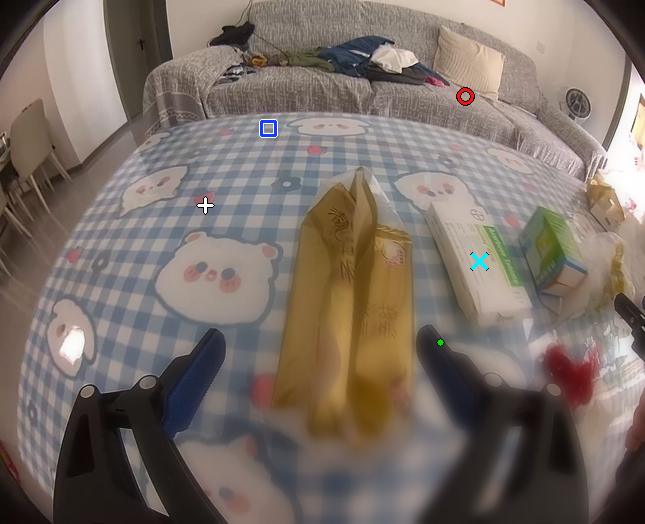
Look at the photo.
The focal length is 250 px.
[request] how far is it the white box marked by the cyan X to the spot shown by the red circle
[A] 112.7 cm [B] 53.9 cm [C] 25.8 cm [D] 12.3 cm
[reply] A
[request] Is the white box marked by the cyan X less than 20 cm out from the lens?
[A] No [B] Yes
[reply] B
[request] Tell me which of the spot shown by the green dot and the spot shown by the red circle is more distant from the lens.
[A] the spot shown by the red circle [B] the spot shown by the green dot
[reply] A
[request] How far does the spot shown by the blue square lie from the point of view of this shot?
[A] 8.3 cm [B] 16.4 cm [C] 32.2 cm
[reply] C
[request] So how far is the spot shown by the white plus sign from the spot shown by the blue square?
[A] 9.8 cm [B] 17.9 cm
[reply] B
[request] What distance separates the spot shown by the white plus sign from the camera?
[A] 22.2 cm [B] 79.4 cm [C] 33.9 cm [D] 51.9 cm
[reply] A
